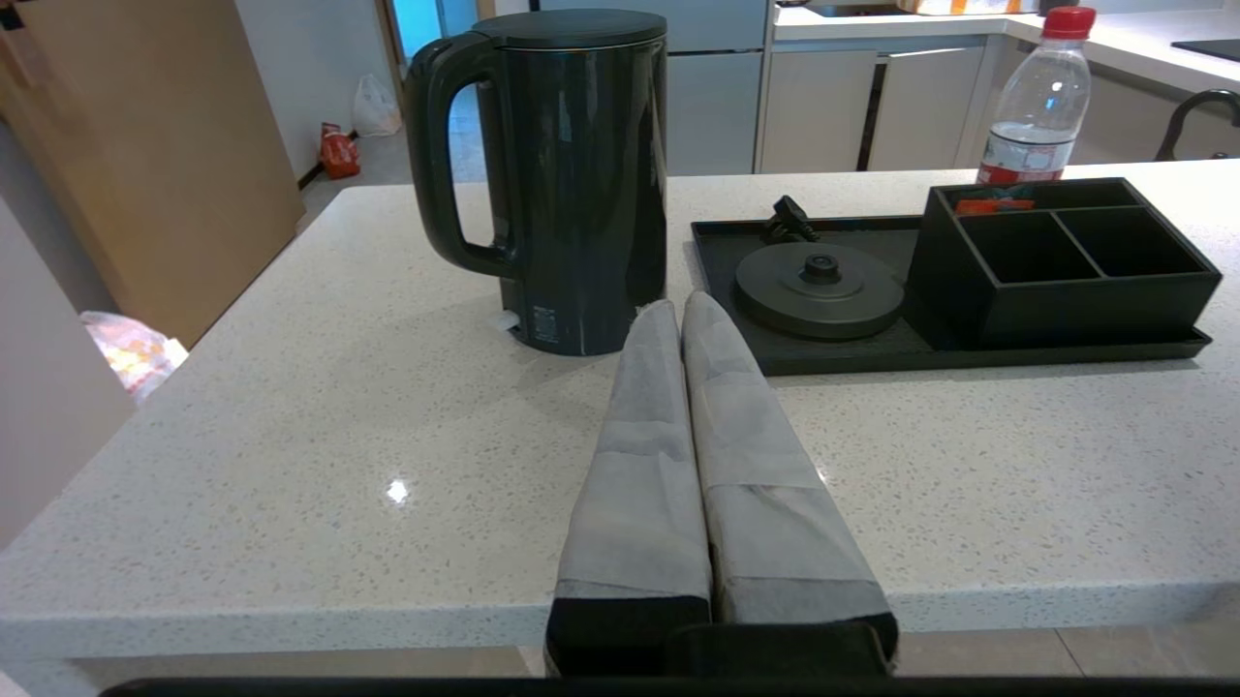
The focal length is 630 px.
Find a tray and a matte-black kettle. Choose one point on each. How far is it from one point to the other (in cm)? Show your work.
Tray: pixel (918, 345), depth: about 49.0 cm
Matte-black kettle: pixel (566, 66), depth: about 37.2 cm
Difference across the image: about 31.0 cm
Depth difference = 49.0 - 37.2 = 11.8 cm
Total distance = sqrt(difference across the image^2 + depth difference^2) = sqrt(31.0^2 + 11.8^2) = 33.2 cm
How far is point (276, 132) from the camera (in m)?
2.65
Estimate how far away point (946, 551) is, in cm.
34.2
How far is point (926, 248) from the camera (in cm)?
52.8
